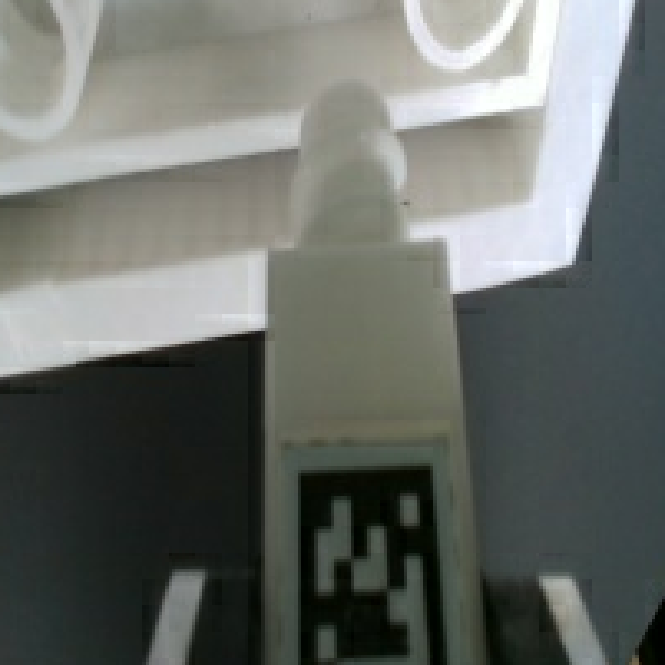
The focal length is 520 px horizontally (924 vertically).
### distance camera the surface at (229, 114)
Approximately 0.148 meters.

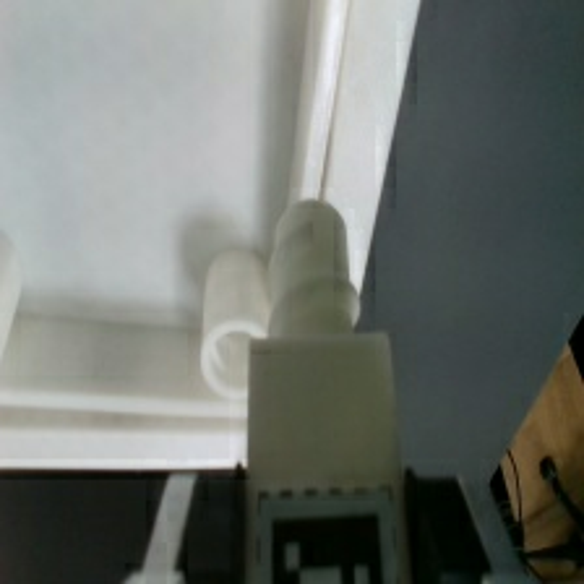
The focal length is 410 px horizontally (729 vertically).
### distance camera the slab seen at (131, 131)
Approximately 0.162 meters.

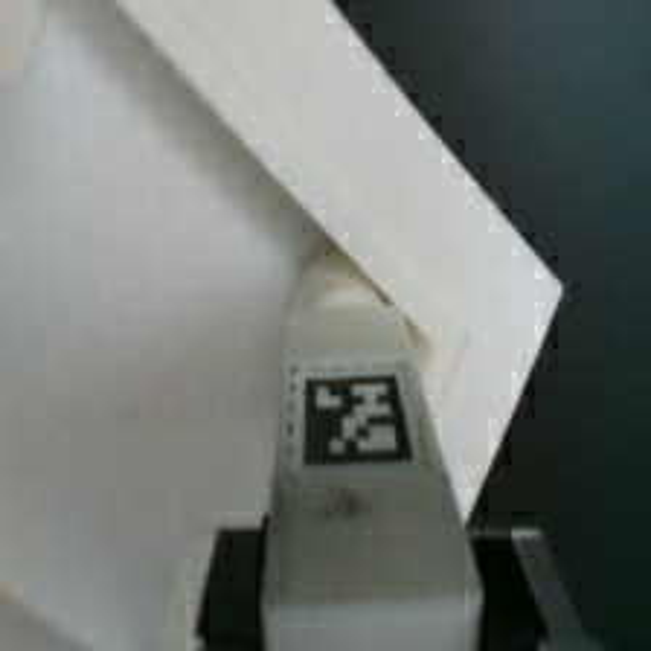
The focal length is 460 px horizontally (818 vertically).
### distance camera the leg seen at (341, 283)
Approximately 0.128 meters.

